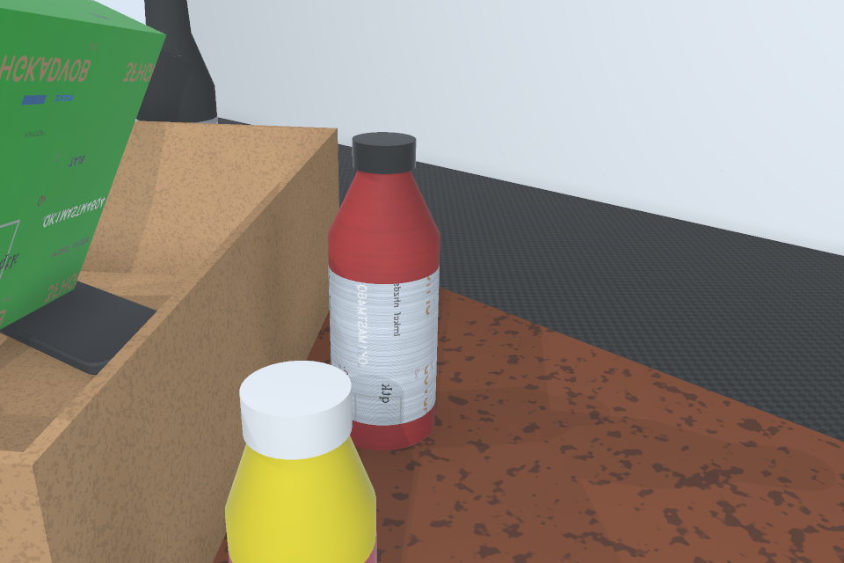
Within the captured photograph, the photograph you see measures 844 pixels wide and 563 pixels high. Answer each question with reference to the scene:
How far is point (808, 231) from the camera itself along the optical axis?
318.3 centimetres

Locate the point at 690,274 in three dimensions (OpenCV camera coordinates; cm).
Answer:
(99.1, -2.8, 290.9)

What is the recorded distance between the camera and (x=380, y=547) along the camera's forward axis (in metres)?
0.337

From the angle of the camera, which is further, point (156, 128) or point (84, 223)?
point (156, 128)

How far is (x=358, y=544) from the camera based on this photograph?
0.716 feet

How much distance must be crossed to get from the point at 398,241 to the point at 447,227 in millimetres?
3001

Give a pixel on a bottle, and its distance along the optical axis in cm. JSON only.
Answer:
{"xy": [385, 295], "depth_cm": 36.9}

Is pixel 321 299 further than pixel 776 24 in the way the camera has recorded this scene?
No

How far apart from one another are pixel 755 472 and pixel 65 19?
403 millimetres

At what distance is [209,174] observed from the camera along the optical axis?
57.2 cm

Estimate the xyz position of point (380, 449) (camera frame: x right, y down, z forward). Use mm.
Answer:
(-21, 85, 402)

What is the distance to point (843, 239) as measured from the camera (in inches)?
122.31

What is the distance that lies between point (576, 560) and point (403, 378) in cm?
11.6

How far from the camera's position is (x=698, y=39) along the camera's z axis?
3246 millimetres

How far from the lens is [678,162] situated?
344.9 centimetres

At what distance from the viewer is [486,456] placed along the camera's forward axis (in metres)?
0.400

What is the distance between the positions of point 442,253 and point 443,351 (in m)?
2.557

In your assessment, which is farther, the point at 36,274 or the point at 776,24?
the point at 776,24
